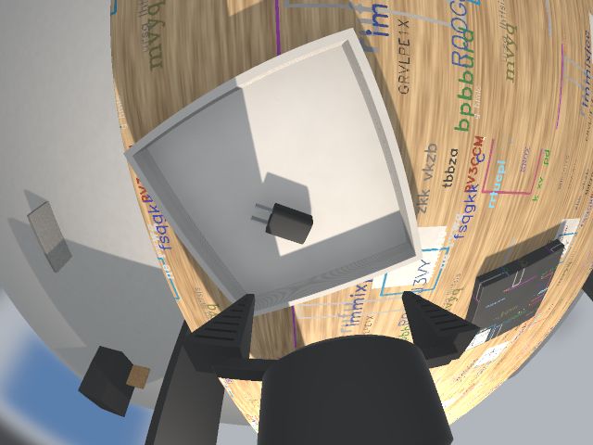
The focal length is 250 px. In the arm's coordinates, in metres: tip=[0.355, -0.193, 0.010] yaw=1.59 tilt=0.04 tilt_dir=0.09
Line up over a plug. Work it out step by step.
Plug: at (285, 222)
Where the gripper would land: (317, 212)
Gap right in the image ≈ -0.027 m
Gap up in the image ≈ -0.001 m
Image right, in the arm's axes = (cos(yaw), sin(yaw)) = (cos(1.59), sin(1.59)) = (-0.019, 1.000)
Image up, in the arm's axes = (-sin(yaw), cos(yaw)) = (-1.000, -0.019)
Move = gap right × image right + gap up × image up = -0.027 × (-0.019, 1.000) + (-0.001) × (-1.000, -0.019) = (0.002, -0.027) m
New position = tip + move = (0.355, -0.193) + (0.002, -0.027) = (0.357, -0.220) m
Distance to move = √(0.002² + (-0.027)²) = 0.027 m
Already lined up (within 0.02 m)? 0.027 ≥ 0.02, so no
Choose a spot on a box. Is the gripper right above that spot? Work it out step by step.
Box: at (511, 292)
Where the gripper would land: (317, 212)
Gap right in the image ≈ 0.303 m
Gap up in the image ≈ -0.115 m
Image right, in the arm's axes = (cos(yaw), sin(yaw)) = (cos(1.59), sin(1.59)) = (-0.019, 1.000)
Image up, in the arm's axes = (-sin(yaw), cos(yaw)) = (-1.000, -0.019)
Move = gap right × image right + gap up × image up = 0.303 × (-0.019, 1.000) + (-0.115) × (-1.000, -0.019) = (0.109, 0.305) m
New position = tip + move = (0.355, -0.193) + (0.109, 0.305) = (0.464, 0.112) m
Distance to move = √(0.109² + 0.305²) = 0.324 m
Lined up (within 0.02 m)? 0.324 ≥ 0.02, so no
